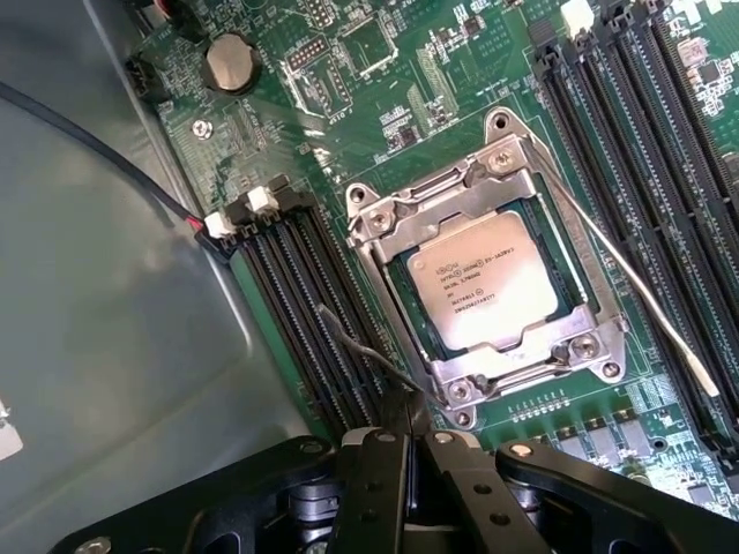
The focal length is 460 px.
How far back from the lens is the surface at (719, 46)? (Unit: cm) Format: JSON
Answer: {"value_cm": 13.5}
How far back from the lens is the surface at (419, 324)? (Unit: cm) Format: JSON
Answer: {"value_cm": 17.1}
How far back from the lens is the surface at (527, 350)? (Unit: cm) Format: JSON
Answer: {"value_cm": 15.8}
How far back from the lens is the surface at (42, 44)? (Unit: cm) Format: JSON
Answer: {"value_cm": 14.7}
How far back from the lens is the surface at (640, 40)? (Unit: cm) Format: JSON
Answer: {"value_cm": 13.7}
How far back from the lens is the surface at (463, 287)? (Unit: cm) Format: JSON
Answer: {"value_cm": 15.9}
